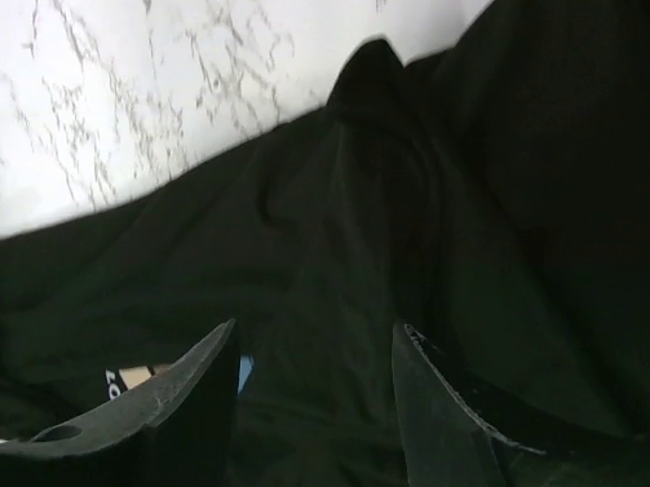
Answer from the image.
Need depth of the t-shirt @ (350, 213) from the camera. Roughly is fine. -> 195mm
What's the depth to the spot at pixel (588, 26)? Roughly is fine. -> 151mm
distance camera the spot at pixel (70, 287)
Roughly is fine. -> 361mm
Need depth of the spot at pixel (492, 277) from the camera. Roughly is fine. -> 183mm
